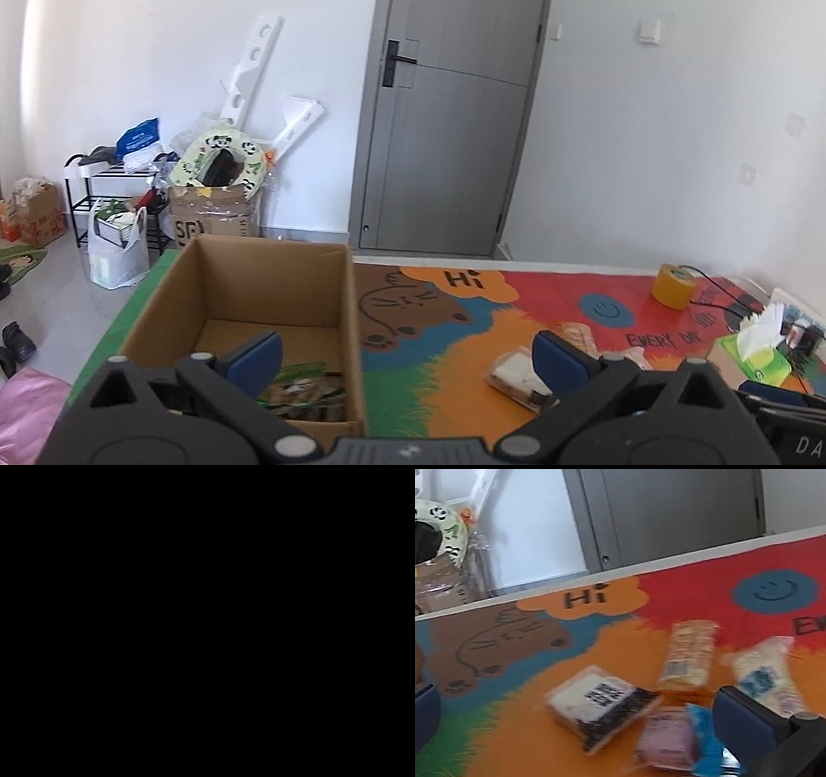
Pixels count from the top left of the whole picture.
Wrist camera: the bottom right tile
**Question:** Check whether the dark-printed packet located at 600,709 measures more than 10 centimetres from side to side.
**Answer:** no

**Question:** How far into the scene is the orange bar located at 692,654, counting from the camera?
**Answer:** 35.3 centimetres

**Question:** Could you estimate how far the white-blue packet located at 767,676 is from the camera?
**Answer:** 29.5 centimetres

